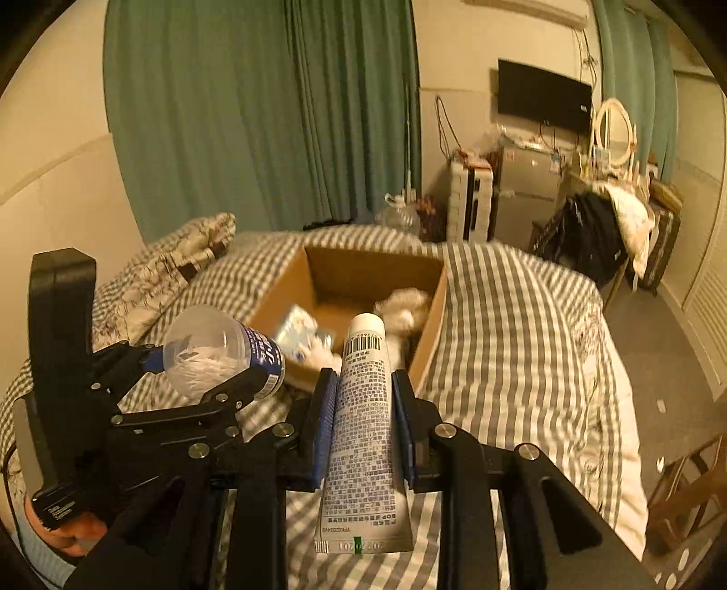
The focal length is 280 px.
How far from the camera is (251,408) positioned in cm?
32.2

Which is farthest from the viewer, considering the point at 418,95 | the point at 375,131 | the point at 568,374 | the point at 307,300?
the point at 375,131

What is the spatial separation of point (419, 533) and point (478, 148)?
212.2 cm

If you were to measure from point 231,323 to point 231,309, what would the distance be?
12.63 inches

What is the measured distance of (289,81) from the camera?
5.139 feet

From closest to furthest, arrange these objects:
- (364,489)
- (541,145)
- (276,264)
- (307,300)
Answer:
(364,489)
(307,300)
(276,264)
(541,145)

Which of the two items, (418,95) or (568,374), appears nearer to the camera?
(568,374)

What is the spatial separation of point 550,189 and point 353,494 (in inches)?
76.39

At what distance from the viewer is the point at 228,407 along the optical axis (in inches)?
4.53

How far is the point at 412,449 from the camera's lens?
0.07 meters

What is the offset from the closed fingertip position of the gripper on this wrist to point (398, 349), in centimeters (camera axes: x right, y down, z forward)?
(3.9, 1.5, 18.4)

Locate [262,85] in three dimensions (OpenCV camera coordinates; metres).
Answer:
(-0.647, -1.411, 1.311)

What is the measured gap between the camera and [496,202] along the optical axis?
1.55m

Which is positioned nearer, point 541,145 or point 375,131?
point 541,145

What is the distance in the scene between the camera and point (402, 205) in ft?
5.17

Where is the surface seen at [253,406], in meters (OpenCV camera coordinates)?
(-0.141, 0.132, 0.326)

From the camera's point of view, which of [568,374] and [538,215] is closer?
[568,374]

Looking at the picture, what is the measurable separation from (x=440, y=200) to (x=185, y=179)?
5.502 feet

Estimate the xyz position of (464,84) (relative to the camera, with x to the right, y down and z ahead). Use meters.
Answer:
(0.704, -1.536, 1.411)

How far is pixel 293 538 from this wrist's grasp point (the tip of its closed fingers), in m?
0.20

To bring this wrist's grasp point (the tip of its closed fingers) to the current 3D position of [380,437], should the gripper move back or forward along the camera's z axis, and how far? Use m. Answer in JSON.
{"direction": "back", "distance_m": 0.046}

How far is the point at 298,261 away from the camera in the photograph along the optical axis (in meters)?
0.42

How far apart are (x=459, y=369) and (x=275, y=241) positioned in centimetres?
44.0

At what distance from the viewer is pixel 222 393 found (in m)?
0.12

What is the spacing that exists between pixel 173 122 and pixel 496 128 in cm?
196.0

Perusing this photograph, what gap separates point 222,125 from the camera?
1117mm

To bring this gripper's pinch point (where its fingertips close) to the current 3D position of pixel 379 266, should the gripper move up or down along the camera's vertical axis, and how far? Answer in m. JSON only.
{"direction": "up", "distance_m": 0.090}
